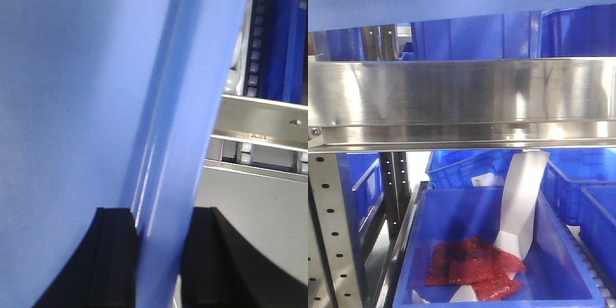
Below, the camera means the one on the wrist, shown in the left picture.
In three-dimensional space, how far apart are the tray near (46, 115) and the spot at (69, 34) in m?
About 0.044 meters
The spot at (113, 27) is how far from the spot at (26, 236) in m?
About 0.114 meters
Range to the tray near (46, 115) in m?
About 0.162 meters
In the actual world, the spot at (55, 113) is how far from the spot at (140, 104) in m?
About 0.044 meters
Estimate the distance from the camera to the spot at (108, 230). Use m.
About 0.094 meters
